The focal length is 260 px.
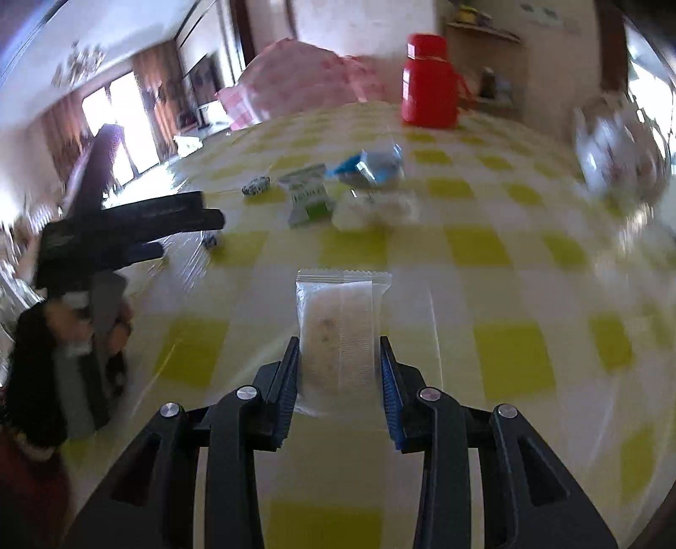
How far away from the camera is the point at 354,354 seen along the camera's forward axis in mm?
108

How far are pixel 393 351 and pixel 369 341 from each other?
0.050m

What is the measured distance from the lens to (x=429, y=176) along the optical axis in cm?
31.0

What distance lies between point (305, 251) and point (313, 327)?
124 millimetres

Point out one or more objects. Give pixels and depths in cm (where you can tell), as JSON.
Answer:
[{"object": "clear-wrapped snack bar", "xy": [339, 330]}, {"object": "glass jar", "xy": [618, 152]}, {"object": "red thermos", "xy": [428, 82], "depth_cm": 41.5}, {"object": "yellow checked tablecloth", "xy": [506, 254], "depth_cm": 19.9}, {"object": "pink checked cover", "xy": [304, 80], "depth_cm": 92.9}]

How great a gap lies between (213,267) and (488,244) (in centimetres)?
25.8

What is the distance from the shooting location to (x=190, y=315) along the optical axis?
0.186 metres

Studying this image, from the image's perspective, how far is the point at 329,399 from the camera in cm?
10.4

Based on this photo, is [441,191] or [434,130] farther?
[434,130]

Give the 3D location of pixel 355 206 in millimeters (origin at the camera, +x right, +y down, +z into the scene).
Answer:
(15, -69, 240)

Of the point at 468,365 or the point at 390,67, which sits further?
the point at 390,67

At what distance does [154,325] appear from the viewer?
182 mm

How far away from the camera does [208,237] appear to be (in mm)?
234

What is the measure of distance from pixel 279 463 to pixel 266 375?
0.222 feet

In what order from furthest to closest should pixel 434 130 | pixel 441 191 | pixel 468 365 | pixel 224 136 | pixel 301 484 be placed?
1. pixel 224 136
2. pixel 434 130
3. pixel 441 191
4. pixel 468 365
5. pixel 301 484

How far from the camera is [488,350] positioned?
0.468 ft

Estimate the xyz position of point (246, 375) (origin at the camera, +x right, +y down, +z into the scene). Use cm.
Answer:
(-5.9, 6.1, 14.9)

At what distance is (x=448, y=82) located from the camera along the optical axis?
405 mm
